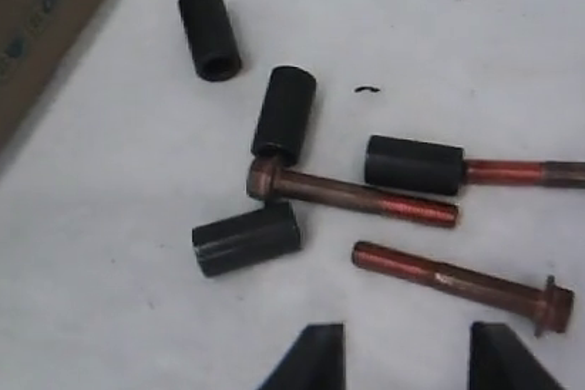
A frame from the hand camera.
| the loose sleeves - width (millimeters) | 17 |
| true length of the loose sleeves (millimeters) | 34 |
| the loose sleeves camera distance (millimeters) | 230 |
